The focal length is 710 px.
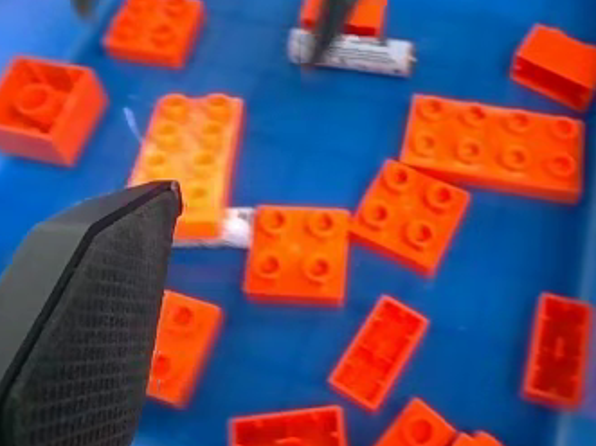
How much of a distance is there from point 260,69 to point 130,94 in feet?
0.163

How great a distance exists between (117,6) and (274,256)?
13.8 centimetres

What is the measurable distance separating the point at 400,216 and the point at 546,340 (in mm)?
58

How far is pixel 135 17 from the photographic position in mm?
276

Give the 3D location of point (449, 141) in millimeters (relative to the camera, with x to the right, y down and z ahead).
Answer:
(52, -28, 239)

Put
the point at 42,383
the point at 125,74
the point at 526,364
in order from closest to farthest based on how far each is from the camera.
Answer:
the point at 42,383, the point at 526,364, the point at 125,74

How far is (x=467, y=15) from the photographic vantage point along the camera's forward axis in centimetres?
27.6

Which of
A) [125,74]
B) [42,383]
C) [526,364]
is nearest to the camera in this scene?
[42,383]

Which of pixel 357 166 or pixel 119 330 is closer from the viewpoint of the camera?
pixel 119 330

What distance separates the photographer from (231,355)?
0.721 feet

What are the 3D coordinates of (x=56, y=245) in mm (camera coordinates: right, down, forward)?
(-25, 2, 76)

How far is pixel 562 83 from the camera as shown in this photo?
24.4 centimetres

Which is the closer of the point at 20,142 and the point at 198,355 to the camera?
the point at 198,355

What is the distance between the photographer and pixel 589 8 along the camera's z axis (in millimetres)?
273

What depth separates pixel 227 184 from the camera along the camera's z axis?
0.238m

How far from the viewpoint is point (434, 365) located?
21.2 cm

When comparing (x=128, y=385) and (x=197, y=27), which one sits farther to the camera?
(x=197, y=27)

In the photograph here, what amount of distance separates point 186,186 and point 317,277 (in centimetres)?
5.2

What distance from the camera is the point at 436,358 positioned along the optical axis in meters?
0.213

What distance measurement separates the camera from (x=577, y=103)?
246 millimetres

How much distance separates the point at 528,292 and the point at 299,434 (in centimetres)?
8.2

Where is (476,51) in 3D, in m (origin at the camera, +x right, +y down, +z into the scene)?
(0.069, -0.067, 0.267)

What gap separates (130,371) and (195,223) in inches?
5.50
